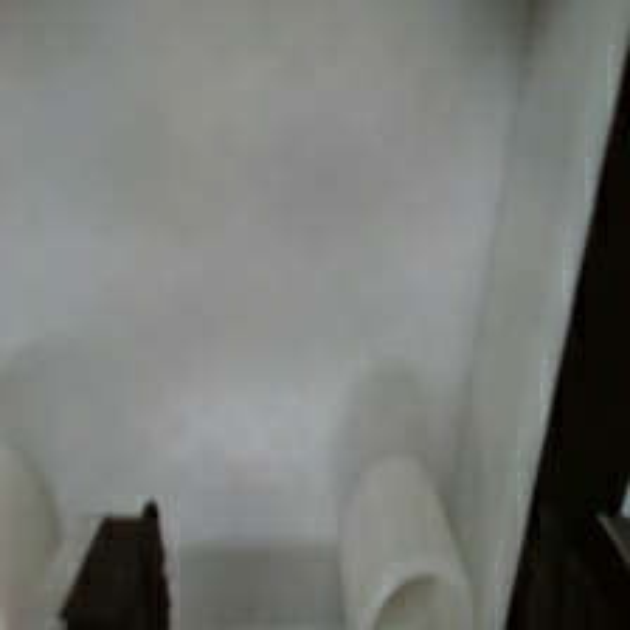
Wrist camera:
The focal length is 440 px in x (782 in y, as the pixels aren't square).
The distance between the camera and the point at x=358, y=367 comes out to 13.0 centimetres.
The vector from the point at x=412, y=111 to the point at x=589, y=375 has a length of 7.7 centimetres.
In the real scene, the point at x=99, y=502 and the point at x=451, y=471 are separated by 10.5 centimetres, point to point.
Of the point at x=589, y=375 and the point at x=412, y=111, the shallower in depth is the point at x=412, y=111.
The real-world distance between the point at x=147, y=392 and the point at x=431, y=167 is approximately 8.5 centimetres.
